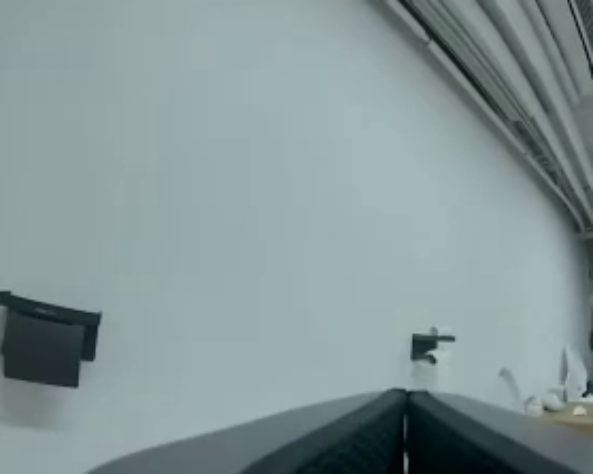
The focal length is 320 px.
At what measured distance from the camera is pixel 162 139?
29.14 inches

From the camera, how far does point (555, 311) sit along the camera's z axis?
2227mm

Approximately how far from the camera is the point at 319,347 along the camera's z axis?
2.903 feet

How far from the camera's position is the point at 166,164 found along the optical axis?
74.0 centimetres

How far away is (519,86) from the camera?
1435mm

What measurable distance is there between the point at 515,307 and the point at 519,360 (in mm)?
356

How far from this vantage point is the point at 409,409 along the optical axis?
3.71 inches

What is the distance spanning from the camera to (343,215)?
101.0 centimetres

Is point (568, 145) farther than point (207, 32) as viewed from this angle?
Yes

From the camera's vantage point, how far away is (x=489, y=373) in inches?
55.00

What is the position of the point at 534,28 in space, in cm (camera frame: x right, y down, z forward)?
(111.4, -108.8, 114.6)

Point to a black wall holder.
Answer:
(47,336)

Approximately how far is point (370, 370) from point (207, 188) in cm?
72.2

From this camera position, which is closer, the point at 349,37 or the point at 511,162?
the point at 349,37

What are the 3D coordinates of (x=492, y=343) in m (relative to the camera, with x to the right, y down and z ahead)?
(1.010, 0.585, 1.444)

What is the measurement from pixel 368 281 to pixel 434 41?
1.318 meters

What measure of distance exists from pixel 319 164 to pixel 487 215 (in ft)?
3.919
